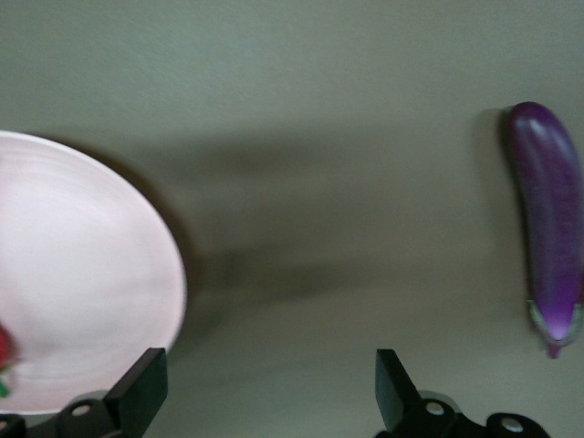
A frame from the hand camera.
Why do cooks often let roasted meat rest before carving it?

Resting helps the meat hold on to its juices when it is cut.

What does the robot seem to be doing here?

Handling toy-like food and a plate

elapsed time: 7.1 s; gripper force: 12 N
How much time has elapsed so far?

The elapsed time is 7.1 s.

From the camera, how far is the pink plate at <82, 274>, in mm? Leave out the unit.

248

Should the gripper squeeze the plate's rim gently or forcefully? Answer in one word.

Gently

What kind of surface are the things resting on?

They are resting on a plain, greyish surface.

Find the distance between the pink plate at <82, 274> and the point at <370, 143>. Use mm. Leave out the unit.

227

